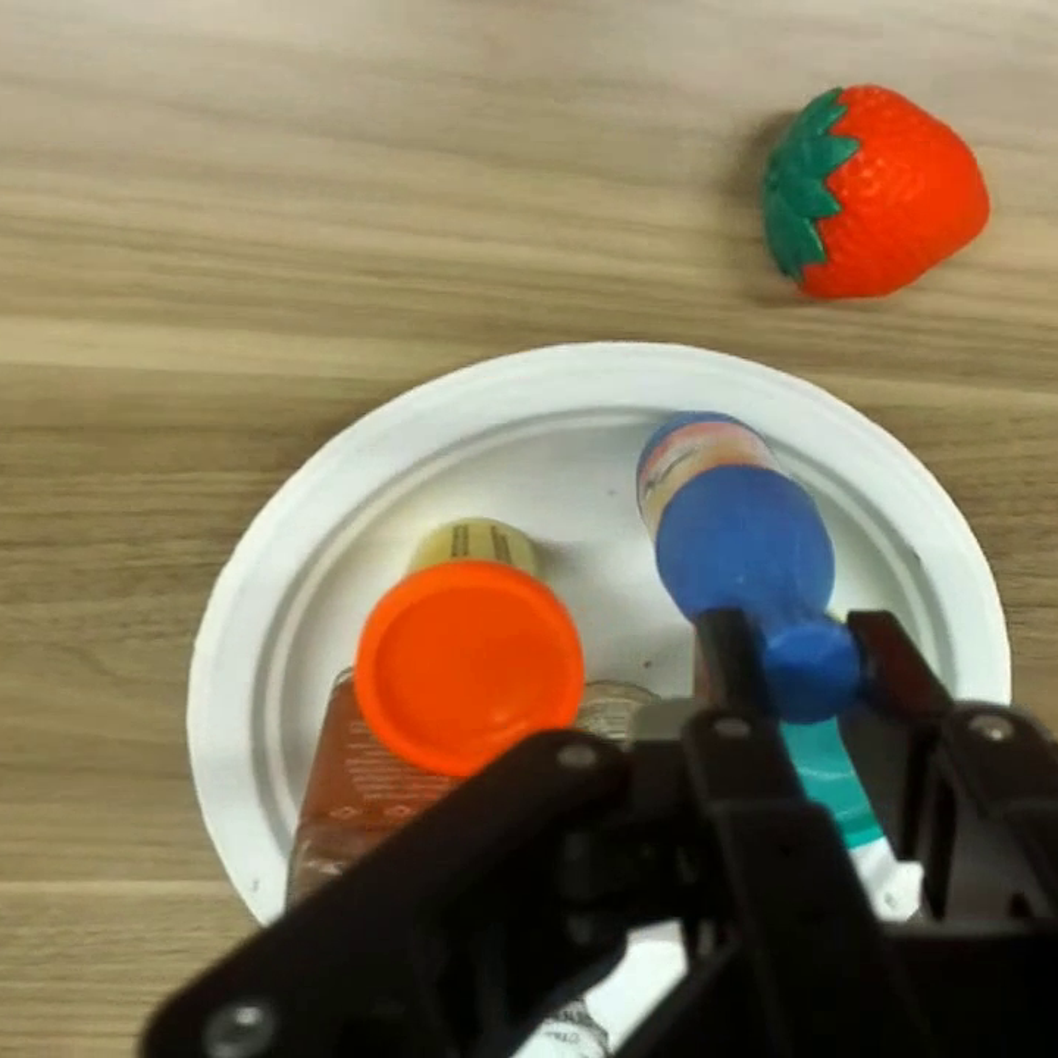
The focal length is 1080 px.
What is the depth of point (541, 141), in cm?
25.3
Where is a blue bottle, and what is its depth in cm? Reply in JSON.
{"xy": [735, 523], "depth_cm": 18.8}
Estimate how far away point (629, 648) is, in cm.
30.2
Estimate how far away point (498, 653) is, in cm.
24.0
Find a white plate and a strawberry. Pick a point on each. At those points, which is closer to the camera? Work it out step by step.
White plate: at (506, 443), depth ≈ 26.6 cm
Strawberry: at (877, 207), depth ≈ 22.3 cm
Depths: 22.3 < 26.6
Answer: strawberry
